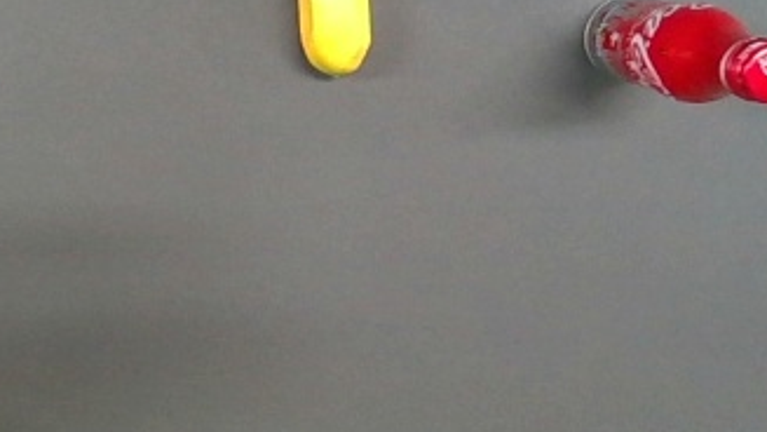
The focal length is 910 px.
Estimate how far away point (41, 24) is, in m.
0.569
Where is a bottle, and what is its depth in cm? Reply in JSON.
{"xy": [688, 50], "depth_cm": 44.2}
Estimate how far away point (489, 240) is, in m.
0.601
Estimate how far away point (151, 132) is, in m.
0.585
